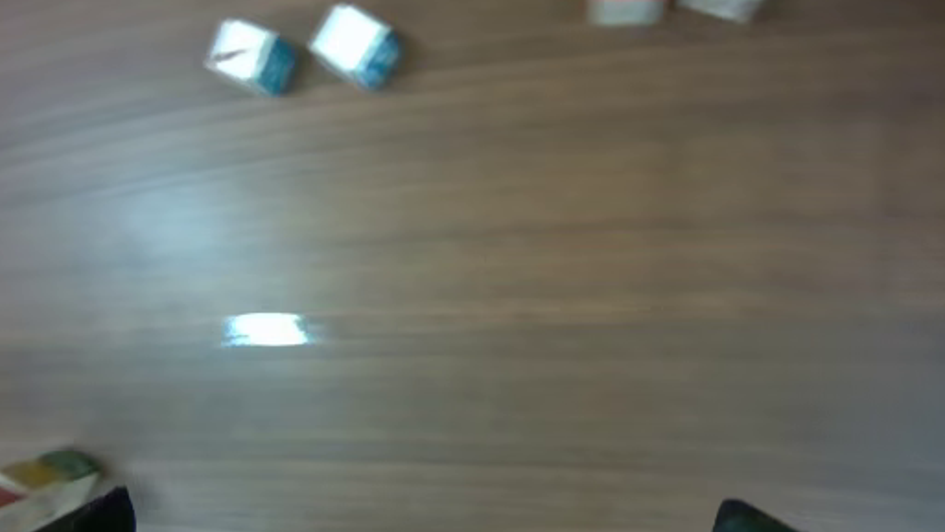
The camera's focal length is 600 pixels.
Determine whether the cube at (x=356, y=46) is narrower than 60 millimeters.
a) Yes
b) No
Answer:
a)
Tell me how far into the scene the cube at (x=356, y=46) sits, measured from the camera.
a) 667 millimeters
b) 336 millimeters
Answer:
b)
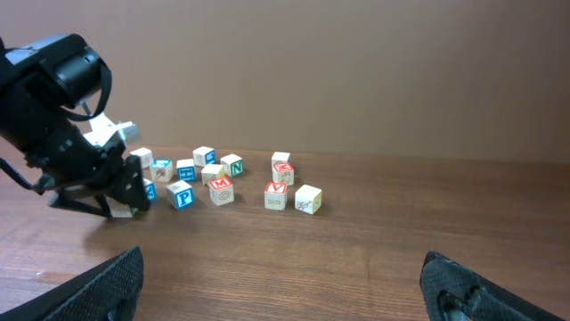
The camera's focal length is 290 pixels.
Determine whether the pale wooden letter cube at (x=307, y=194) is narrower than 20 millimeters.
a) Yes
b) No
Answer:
b)
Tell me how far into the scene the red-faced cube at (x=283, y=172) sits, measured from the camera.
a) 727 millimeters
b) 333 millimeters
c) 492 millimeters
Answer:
c)
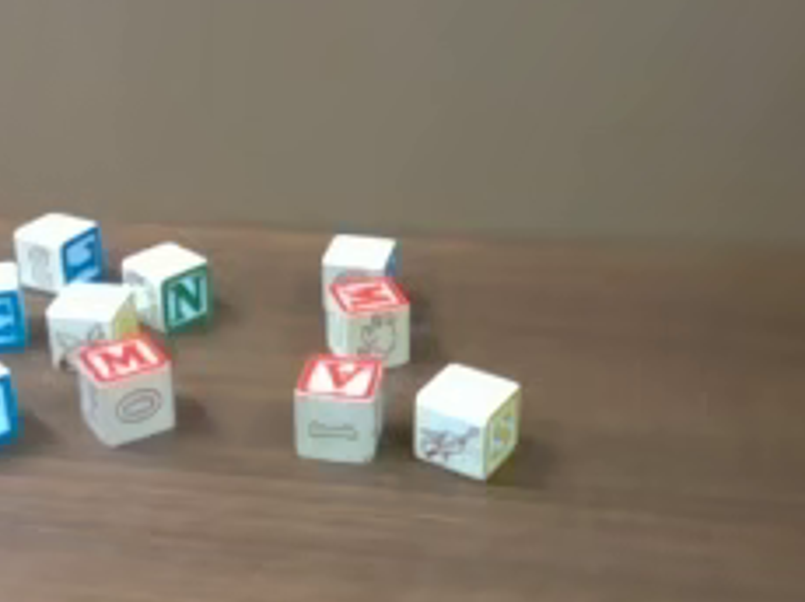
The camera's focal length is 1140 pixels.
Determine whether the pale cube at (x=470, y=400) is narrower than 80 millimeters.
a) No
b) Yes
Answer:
b)
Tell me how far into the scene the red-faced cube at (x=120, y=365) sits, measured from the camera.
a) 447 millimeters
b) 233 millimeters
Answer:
a)
